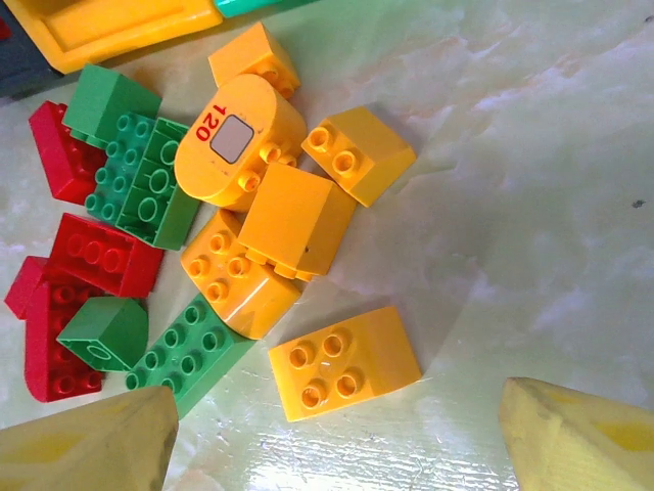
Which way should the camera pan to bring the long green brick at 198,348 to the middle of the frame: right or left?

left

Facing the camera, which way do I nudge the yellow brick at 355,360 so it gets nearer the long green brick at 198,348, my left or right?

right

